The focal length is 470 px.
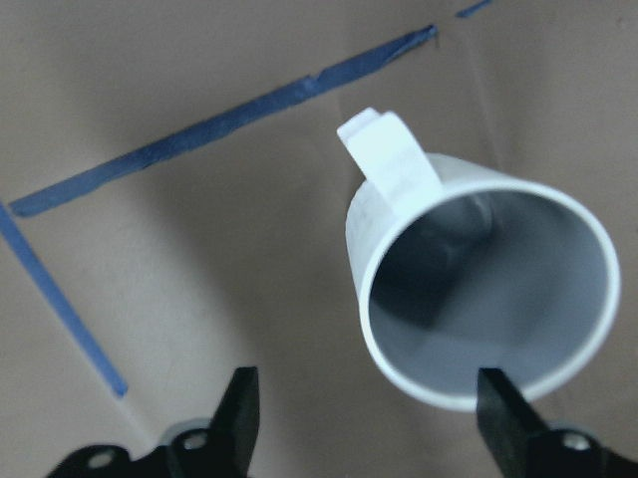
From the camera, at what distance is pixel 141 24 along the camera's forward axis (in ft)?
0.673

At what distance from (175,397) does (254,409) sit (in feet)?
0.527

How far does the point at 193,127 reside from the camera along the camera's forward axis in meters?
0.221

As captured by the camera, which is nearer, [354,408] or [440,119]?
[440,119]

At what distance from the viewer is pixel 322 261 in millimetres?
246

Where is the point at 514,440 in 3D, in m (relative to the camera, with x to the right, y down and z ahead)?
(0.044, 0.048, 0.110)

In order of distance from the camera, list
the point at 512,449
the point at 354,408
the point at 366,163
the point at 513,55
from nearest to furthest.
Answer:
the point at 512,449
the point at 366,163
the point at 513,55
the point at 354,408

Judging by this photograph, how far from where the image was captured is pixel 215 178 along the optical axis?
0.230 m

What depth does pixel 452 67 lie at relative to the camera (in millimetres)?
217

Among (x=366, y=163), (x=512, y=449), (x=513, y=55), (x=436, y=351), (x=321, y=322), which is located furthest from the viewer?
(x=321, y=322)

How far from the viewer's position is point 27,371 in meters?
0.262

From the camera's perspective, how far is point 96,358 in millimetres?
260

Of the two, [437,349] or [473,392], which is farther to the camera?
[437,349]

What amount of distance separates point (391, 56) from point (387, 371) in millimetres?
142

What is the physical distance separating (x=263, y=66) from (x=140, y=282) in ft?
0.420

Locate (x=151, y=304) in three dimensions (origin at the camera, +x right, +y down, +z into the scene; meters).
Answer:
(-0.095, 0.036, 0.251)

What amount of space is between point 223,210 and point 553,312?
0.155 meters

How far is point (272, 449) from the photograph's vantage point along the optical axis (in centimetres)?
28.8

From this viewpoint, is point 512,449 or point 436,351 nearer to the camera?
point 512,449

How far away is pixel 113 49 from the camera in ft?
0.682

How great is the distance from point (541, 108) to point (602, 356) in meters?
0.152

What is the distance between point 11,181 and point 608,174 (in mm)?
297

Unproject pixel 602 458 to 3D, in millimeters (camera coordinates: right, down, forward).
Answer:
(56, 45, 95)
